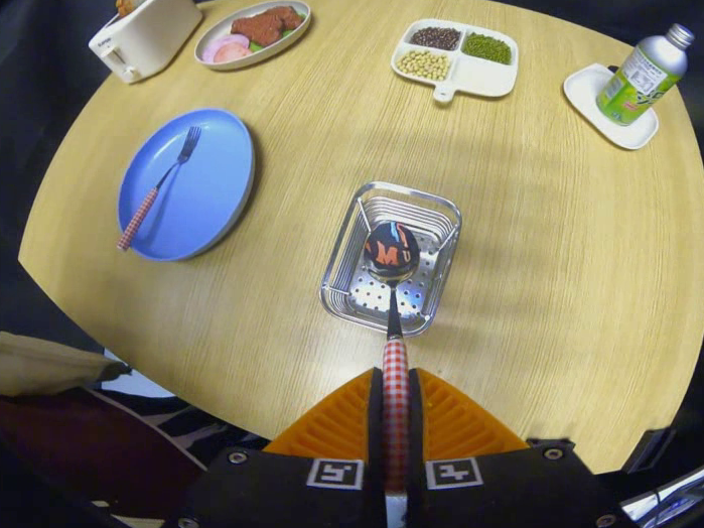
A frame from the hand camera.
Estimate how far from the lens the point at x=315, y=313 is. About 31.2 cm.
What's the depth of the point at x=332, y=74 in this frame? About 35.7 cm.
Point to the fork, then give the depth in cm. x=151, y=194, 33.3 cm
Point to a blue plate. x=206, y=195
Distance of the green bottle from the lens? About 18.0 cm.
